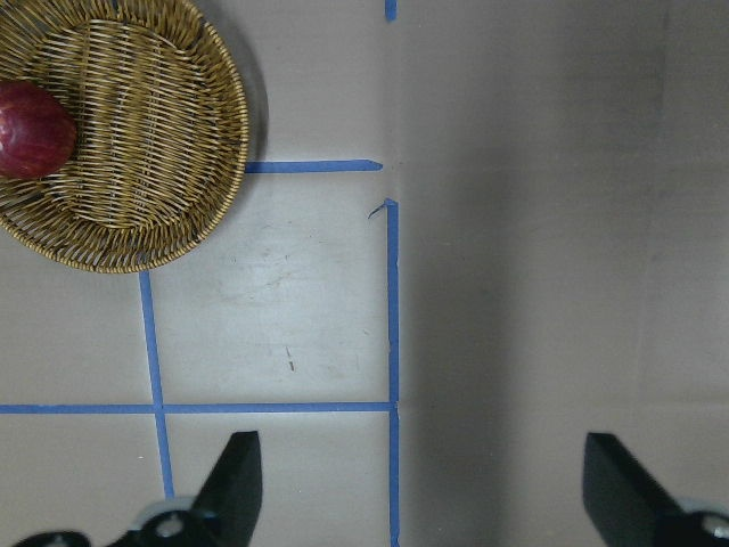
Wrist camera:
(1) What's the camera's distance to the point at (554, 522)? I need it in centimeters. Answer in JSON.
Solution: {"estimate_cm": 56.7}
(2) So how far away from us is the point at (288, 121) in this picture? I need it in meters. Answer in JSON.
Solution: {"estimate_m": 0.471}
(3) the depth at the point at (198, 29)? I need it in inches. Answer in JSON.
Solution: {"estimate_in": 16.6}
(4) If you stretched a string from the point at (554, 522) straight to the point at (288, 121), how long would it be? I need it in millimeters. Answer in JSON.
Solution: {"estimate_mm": 491}
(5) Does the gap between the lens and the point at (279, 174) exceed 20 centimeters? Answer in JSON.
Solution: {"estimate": true}
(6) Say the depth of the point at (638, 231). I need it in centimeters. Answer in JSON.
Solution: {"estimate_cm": 48.9}
